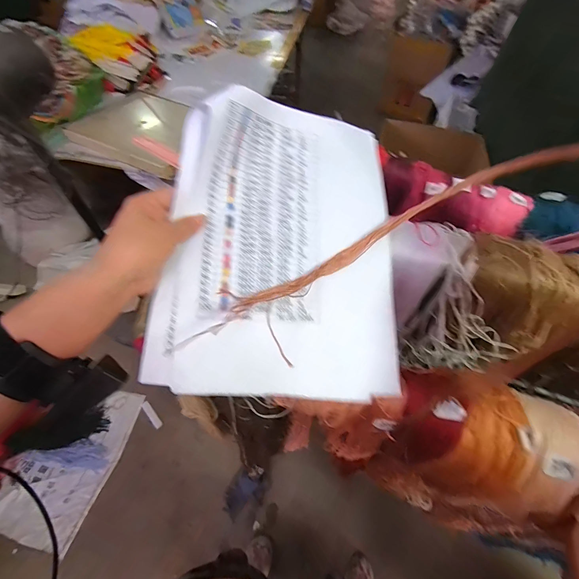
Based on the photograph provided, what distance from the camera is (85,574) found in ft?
3.114

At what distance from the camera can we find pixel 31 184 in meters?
1.065

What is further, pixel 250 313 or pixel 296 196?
pixel 296 196

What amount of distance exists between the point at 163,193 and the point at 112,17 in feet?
6.326

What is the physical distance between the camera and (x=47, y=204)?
1169mm

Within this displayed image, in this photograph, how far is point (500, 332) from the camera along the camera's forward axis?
391mm

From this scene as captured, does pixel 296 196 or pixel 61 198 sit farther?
pixel 61 198

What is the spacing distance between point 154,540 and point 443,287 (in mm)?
1193

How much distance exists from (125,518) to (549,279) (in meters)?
1.333

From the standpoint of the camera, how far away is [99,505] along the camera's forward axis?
1.062 metres

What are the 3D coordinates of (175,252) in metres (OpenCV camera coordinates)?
(-0.109, -0.036, 0.298)

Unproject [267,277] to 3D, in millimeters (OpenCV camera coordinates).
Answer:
(-21, -11, 306)

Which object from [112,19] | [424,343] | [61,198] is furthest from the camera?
[112,19]

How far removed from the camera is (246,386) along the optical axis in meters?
0.288

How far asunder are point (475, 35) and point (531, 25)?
2.122ft

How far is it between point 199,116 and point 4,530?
1.459 m

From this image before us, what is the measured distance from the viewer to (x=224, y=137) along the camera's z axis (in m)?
0.301

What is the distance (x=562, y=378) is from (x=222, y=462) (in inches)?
42.25

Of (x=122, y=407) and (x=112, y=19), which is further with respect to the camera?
(x=112, y=19)

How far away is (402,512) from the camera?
119.3 centimetres

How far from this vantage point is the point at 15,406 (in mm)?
227

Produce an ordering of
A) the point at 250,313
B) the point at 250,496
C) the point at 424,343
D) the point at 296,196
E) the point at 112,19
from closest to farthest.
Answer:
the point at 250,313 < the point at 296,196 < the point at 424,343 < the point at 250,496 < the point at 112,19

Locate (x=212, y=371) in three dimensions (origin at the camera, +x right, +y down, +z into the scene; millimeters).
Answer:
(-69, 75, 283)
